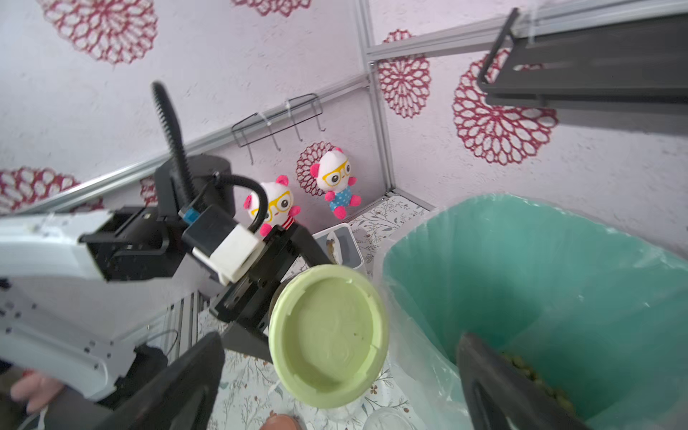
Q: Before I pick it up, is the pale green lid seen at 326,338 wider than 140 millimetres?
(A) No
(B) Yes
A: (A) No
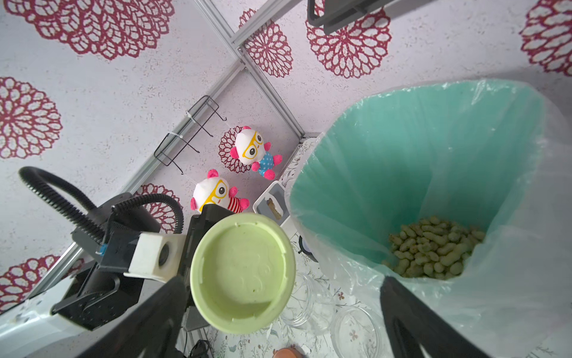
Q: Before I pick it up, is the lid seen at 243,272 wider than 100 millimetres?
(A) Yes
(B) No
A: (B) No
